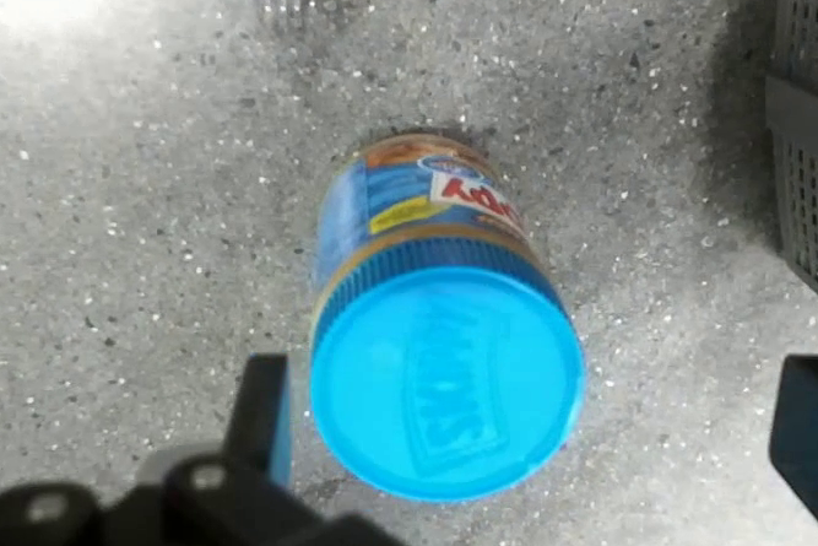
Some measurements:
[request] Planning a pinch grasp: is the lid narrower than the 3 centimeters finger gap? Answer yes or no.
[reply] No
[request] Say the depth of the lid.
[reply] 22.7 centimeters
